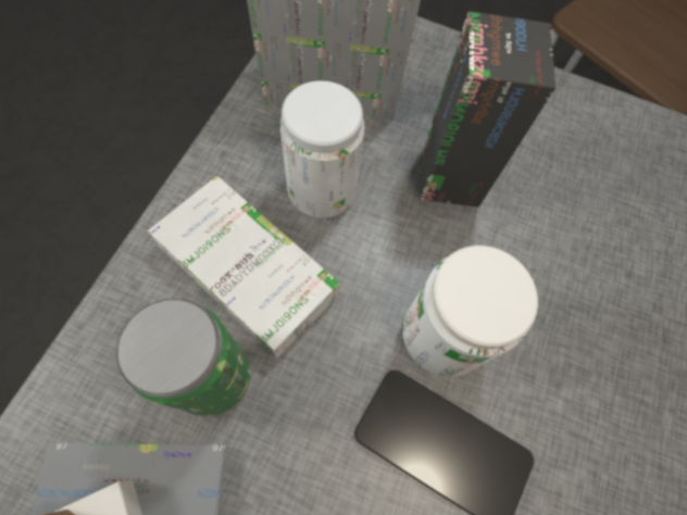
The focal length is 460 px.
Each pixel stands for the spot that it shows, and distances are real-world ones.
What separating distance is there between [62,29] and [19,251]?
87.8cm

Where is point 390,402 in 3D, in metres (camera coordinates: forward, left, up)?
(0.437, -0.046, -0.137)

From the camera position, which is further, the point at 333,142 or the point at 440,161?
the point at 440,161

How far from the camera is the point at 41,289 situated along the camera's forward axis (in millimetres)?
1353

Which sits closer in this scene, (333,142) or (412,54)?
(333,142)

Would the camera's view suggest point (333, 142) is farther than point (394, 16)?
No

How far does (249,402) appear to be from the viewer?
440 mm

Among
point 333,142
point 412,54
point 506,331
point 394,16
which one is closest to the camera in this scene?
point 506,331

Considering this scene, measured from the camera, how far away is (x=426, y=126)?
0.58 meters

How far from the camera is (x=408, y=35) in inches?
18.19

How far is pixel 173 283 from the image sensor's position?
48.3 cm

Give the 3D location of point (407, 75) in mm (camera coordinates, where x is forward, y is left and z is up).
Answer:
(608, -85, 240)

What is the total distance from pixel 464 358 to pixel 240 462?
0.22 m

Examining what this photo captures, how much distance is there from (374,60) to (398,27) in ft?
0.16

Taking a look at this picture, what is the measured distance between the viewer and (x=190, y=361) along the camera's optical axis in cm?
31.3

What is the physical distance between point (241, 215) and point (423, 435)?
0.28 metres

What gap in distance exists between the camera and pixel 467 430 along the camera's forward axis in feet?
1.41

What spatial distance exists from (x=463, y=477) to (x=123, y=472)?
0.29 m

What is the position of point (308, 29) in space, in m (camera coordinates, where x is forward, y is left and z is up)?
(0.468, 0.035, 0.229)

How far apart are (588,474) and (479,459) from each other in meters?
0.11

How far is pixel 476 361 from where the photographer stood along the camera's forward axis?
0.37m

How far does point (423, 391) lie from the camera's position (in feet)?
1.45

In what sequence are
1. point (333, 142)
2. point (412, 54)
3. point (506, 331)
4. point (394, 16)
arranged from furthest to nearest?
point (412, 54) → point (394, 16) → point (333, 142) → point (506, 331)
